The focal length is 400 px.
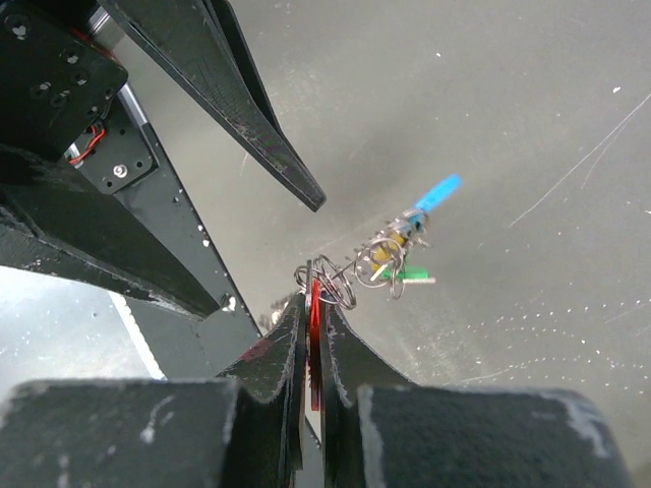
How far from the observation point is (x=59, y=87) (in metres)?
0.115

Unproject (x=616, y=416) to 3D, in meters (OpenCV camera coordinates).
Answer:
(0.267, 0.155, 0.360)

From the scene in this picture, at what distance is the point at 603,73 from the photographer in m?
0.353

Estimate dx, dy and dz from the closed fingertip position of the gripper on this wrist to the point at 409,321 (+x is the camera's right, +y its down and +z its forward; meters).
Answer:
(0.085, 0.052, 0.237)

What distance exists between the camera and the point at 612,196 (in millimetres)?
355

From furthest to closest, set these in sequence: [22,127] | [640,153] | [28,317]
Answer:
[28,317]
[640,153]
[22,127]

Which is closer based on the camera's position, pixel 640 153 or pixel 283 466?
pixel 283 466

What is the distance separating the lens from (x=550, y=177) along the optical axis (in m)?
0.362

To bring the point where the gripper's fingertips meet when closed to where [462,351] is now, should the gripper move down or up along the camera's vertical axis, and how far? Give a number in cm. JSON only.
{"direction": "down", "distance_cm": 7.9}

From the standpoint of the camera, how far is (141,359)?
0.425 metres

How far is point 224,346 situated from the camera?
412mm

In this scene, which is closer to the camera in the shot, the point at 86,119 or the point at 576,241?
the point at 86,119

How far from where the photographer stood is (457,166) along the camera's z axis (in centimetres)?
37.5

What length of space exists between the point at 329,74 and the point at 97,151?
0.845 ft

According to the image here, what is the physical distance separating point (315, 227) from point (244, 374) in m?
0.324

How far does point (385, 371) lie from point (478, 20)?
0.395 meters

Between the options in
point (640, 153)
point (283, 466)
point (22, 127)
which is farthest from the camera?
point (640, 153)

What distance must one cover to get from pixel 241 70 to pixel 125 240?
67 mm

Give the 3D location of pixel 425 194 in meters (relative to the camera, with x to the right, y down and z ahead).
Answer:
(0.095, -0.050, 0.380)

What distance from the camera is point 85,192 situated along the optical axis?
129 millimetres

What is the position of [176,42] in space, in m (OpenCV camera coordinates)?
(-0.033, -0.045, 0.086)

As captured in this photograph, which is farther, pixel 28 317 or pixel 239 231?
pixel 28 317

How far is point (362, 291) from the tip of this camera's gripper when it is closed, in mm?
247

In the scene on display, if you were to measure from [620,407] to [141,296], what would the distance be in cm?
42.6

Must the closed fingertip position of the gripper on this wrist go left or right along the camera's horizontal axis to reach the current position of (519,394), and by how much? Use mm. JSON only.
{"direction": "right", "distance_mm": 20}

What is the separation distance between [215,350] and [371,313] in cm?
16.7

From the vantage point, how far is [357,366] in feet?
0.269
